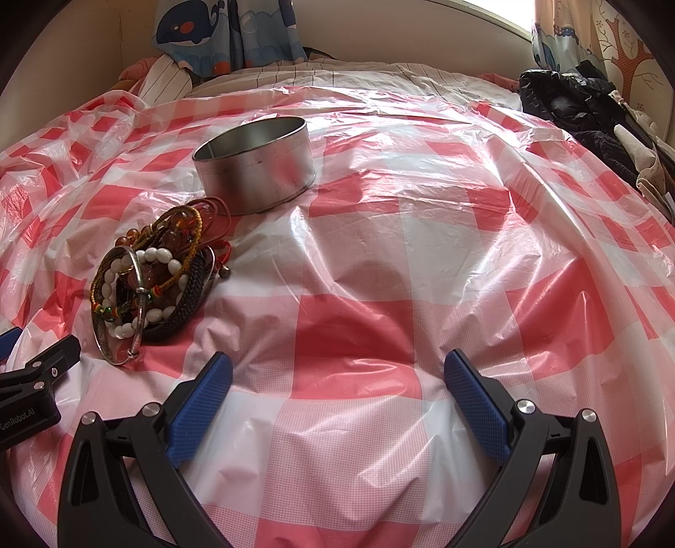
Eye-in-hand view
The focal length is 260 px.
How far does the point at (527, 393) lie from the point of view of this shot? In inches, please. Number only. 3.3
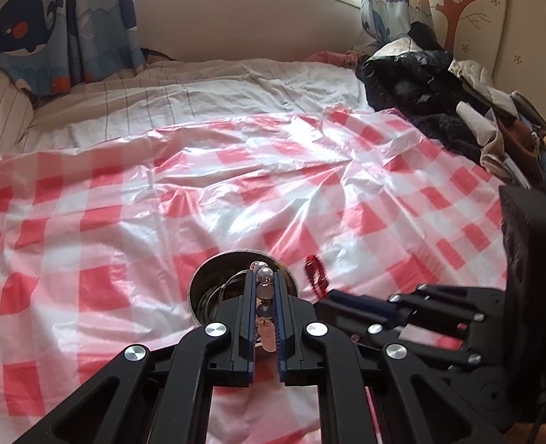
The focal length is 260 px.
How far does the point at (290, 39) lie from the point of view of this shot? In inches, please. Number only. 37.0
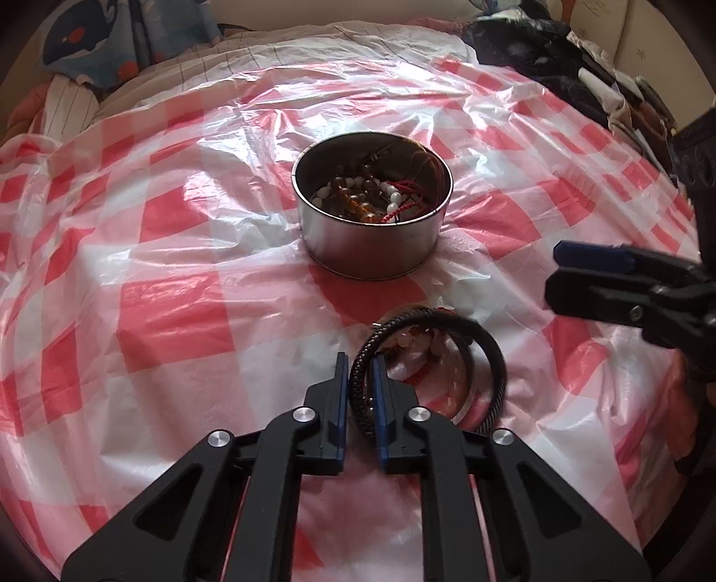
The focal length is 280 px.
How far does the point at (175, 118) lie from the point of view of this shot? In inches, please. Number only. 10.7
